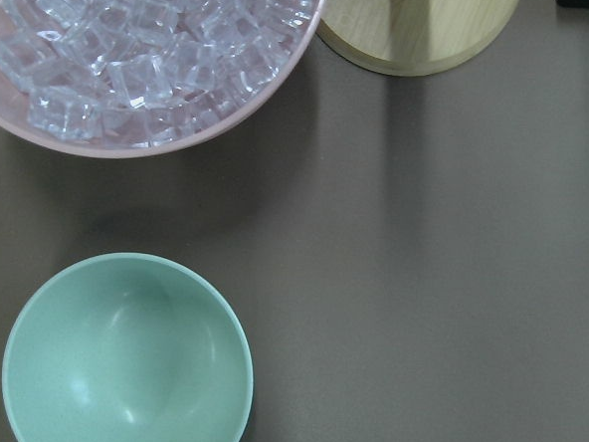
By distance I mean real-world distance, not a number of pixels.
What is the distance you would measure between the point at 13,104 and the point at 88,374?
17.1 cm

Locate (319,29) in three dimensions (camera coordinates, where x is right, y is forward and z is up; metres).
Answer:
(0.017, 0.299, 0.125)

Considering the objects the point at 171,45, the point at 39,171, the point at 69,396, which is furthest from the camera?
the point at 39,171

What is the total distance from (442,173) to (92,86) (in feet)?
0.71

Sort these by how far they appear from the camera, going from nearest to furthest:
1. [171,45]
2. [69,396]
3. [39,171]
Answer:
[171,45] → [69,396] → [39,171]

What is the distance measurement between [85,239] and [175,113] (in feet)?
0.40

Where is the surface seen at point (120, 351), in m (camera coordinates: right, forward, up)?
(-0.114, 0.302, -0.086)

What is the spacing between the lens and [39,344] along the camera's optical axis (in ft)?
0.86

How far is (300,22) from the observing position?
0.731 ft

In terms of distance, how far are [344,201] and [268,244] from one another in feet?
0.19

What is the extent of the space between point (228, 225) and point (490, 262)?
0.17 m

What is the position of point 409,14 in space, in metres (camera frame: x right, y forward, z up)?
(0.073, 0.291, 0.131)

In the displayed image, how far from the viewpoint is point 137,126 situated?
23.5cm

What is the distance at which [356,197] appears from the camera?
303 mm

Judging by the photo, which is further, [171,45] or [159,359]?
[159,359]

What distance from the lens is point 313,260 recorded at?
30.4cm

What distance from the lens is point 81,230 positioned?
11.95 inches

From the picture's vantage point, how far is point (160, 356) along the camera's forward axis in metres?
0.30

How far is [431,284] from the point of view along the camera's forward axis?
30.4 cm

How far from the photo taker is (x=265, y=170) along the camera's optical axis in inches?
11.91

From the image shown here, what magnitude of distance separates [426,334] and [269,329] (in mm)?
103

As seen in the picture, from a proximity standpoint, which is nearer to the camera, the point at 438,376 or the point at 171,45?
the point at 171,45

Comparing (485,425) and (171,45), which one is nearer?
(171,45)
